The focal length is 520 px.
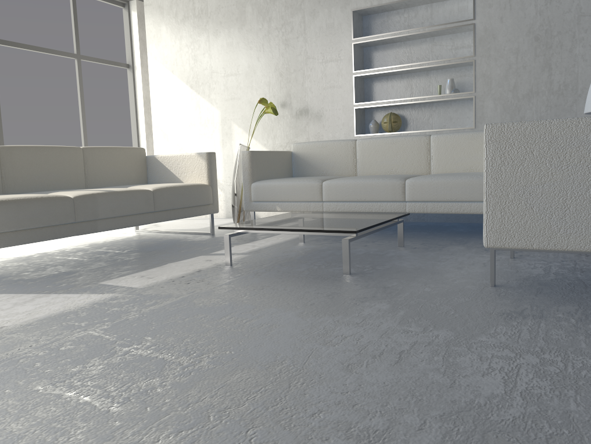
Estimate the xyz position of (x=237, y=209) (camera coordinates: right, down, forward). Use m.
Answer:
(-0.47, -0.10, 4.21)

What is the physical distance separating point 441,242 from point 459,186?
1.15 feet

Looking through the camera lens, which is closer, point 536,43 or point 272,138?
point 536,43

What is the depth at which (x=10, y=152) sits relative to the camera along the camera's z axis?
299 centimetres

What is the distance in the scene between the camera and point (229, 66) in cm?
469

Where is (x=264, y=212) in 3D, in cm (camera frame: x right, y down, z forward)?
(-29, -8, 469)

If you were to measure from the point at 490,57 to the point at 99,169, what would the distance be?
9.28ft

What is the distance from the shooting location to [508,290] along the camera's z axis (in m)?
1.85

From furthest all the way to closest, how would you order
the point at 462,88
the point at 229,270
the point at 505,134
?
the point at 462,88 > the point at 229,270 > the point at 505,134

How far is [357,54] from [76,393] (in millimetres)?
3621

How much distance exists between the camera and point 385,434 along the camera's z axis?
906mm

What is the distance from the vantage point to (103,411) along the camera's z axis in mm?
1040

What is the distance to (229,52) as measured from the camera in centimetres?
467

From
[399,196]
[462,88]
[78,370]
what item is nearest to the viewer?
[78,370]

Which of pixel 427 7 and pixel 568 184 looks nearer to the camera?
pixel 568 184

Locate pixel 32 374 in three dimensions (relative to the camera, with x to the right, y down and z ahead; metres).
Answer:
(-0.64, 0.37, 1.25)

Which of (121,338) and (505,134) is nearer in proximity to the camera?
(121,338)

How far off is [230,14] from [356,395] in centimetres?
425

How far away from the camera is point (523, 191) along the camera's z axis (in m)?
1.76

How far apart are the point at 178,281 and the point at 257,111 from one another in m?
2.70

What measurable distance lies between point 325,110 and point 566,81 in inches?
70.0

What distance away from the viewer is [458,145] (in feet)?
11.7

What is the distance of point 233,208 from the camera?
13.9 ft
